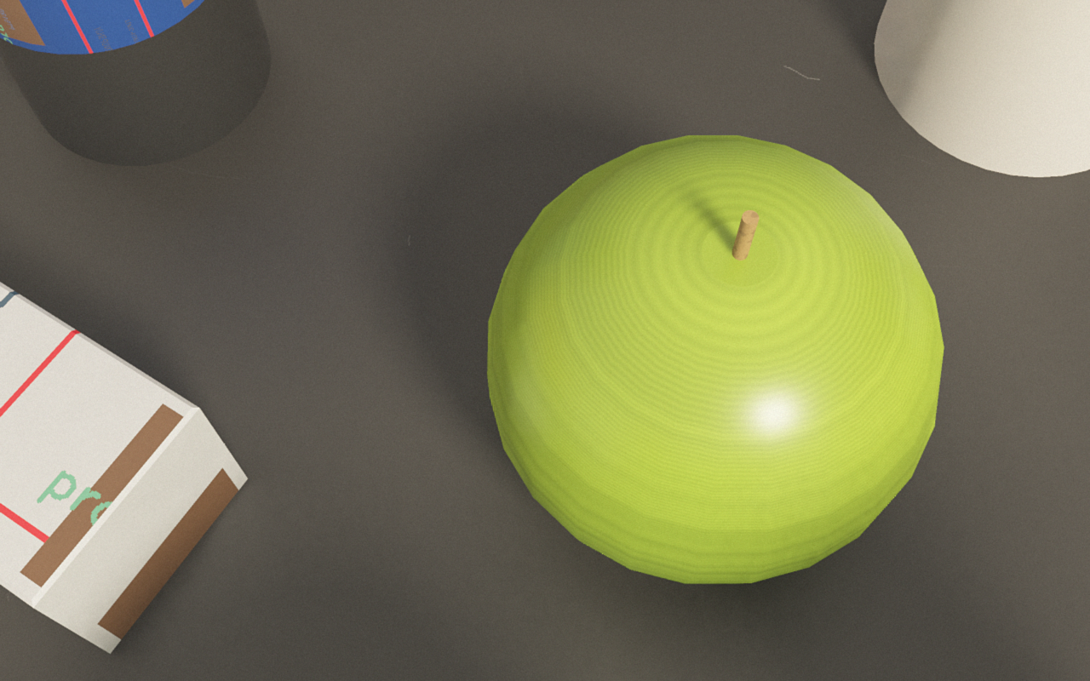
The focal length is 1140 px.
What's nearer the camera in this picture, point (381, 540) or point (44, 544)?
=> Point (44, 544), by the look of it.
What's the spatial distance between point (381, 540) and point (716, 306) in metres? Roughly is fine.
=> It comes to 0.10 meters.
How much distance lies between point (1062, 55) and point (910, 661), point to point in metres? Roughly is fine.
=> Roughly 0.13 meters.
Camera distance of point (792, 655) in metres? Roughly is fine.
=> About 0.22 meters from the camera.
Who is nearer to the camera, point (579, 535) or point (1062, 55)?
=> Point (579, 535).
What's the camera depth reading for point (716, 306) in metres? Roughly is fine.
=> The camera is 0.17 meters from point (716, 306).
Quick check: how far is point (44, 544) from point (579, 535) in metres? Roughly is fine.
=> Around 0.09 meters, point to point.
